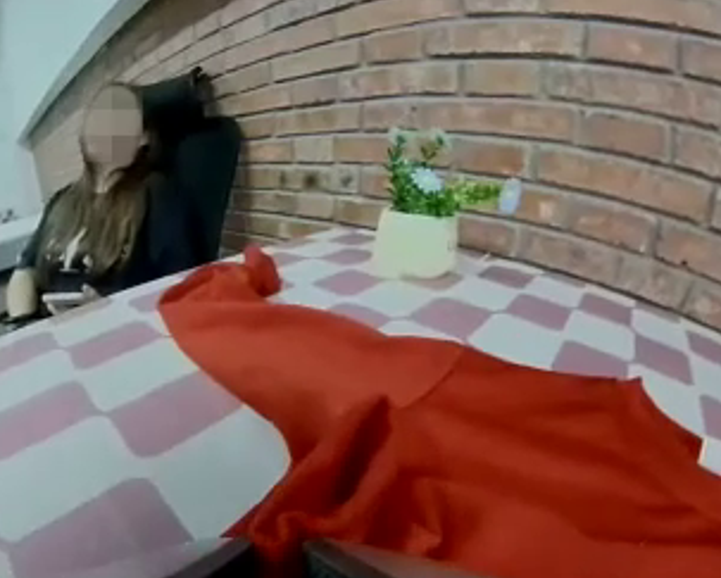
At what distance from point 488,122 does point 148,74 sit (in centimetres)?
110.7

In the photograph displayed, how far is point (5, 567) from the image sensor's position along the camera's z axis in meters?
0.08

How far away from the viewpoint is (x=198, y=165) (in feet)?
2.56

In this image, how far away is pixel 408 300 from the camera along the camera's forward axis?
0.40 metres

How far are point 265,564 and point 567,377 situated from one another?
9.43 inches

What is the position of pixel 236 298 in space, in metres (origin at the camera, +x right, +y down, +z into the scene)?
(-0.111, 0.007, 0.313)

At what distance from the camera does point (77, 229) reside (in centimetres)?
68.9

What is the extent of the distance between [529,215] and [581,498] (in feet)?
1.48

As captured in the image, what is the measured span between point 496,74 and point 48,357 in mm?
658

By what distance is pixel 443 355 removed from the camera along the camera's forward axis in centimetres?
25.0

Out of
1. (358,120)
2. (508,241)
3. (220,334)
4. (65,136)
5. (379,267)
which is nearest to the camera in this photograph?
(220,334)

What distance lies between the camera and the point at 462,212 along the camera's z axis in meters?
0.60

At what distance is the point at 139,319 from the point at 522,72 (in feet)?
1.93

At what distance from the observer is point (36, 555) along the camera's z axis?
0.09m

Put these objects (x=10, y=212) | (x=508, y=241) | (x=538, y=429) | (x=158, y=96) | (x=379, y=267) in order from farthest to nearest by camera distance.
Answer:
(x=10, y=212) → (x=158, y=96) → (x=508, y=241) → (x=379, y=267) → (x=538, y=429)

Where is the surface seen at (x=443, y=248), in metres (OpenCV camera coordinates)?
(0.103, -0.051, 0.460)

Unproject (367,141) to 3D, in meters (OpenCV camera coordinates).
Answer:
(0.018, -0.269, 0.661)

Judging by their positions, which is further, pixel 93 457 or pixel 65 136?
pixel 65 136

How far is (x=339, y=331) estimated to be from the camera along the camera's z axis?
10.21 inches

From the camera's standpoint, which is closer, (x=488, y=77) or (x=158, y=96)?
(x=488, y=77)

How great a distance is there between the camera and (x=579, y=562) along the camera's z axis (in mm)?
129

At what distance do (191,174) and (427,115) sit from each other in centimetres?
52.8

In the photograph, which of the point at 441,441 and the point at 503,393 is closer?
the point at 441,441
